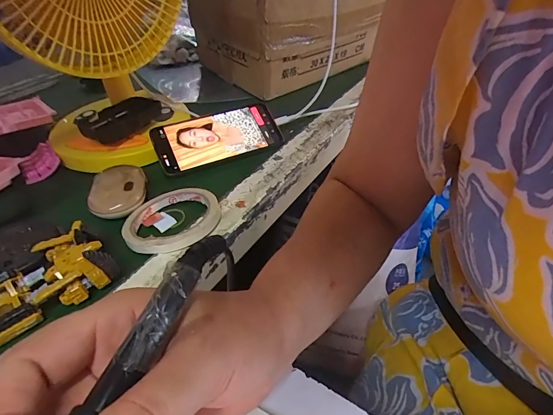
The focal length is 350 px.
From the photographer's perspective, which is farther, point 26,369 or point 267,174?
point 267,174

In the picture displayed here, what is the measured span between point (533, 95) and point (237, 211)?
0.272 meters

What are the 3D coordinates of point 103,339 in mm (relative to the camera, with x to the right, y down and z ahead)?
(-69, 53, 140)

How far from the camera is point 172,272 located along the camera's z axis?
14.9cm

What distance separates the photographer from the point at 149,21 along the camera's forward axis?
0.408 m

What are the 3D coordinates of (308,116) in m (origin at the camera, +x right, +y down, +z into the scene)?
(0.048, -0.137, 0.526)

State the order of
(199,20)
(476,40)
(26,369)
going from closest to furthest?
1. (26,369)
2. (476,40)
3. (199,20)

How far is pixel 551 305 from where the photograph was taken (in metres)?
0.170

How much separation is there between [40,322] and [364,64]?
688 mm

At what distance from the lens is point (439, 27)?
0.210 m

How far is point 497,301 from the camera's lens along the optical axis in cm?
19.7

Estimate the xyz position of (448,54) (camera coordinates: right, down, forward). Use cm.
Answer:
(8.2, -7.3, 16.7)

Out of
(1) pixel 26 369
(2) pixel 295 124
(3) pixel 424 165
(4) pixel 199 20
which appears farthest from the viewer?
(4) pixel 199 20

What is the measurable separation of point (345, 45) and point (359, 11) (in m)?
0.058

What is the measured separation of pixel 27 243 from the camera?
34.5 cm

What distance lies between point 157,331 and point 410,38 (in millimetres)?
214

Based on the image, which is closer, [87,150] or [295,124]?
[87,150]

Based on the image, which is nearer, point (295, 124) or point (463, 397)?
point (463, 397)

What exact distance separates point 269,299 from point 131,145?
353 millimetres

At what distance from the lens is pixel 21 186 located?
0.434 metres

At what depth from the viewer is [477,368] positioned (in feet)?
0.996

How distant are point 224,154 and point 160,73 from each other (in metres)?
0.398

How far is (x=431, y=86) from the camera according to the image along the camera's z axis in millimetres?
183
